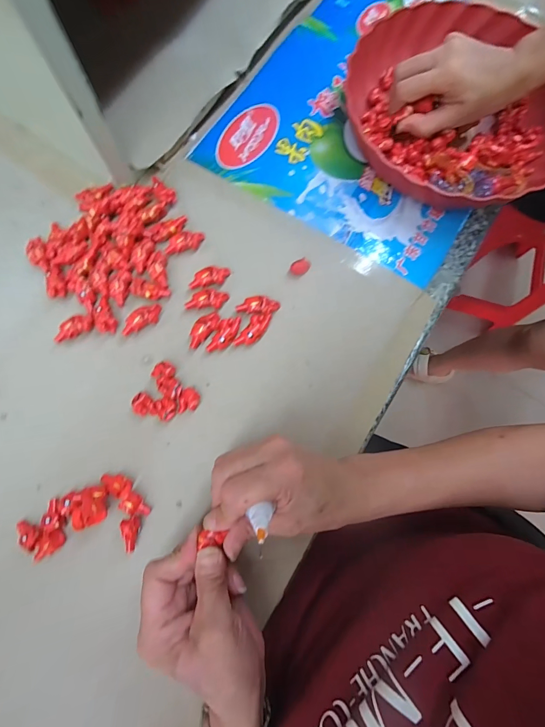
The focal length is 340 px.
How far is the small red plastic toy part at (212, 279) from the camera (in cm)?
33.4
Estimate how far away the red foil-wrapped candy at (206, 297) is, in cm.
32.7
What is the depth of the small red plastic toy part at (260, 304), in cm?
33.1
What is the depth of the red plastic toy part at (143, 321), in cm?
32.1
